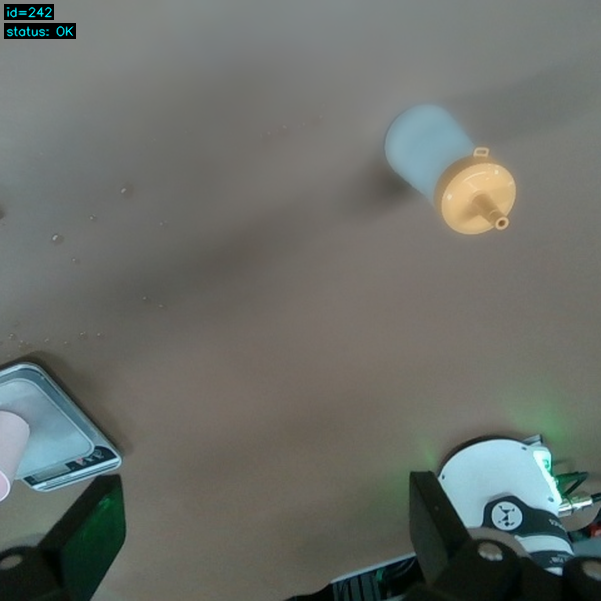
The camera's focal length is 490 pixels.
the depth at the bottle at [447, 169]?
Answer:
About 0.34 m from the camera.
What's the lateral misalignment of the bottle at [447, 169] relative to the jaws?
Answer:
Something like 0.12 m right.
